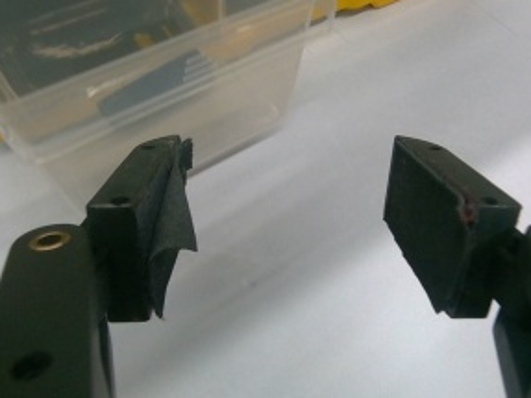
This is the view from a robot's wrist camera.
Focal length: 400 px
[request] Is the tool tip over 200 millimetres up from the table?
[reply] no
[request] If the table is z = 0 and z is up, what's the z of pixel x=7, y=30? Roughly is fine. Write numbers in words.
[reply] seventy-three millimetres
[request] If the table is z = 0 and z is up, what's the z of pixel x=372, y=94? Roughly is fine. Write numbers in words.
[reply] zero millimetres
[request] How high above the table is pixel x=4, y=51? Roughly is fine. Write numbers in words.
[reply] sixty-four millimetres
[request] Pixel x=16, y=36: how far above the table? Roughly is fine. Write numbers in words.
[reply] sixty-nine millimetres
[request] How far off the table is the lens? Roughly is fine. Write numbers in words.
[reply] one hundred ninety-two millimetres
